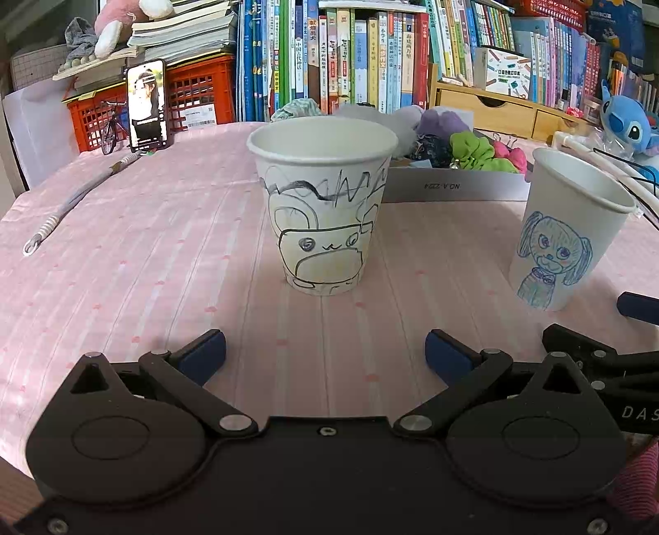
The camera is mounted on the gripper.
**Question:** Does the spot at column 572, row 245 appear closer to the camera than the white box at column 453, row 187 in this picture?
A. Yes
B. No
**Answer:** A. Yes

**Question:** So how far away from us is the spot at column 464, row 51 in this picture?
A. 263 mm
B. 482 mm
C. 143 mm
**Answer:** B. 482 mm

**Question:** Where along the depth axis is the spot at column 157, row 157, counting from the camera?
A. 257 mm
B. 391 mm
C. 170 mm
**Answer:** B. 391 mm

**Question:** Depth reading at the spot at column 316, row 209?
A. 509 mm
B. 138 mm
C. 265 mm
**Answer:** B. 138 mm

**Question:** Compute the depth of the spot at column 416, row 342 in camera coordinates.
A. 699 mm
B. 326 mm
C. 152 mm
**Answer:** C. 152 mm

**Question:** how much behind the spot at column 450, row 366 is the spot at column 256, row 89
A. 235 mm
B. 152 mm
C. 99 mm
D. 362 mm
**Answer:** D. 362 mm

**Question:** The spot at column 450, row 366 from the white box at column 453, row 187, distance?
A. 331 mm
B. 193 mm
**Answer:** B. 193 mm

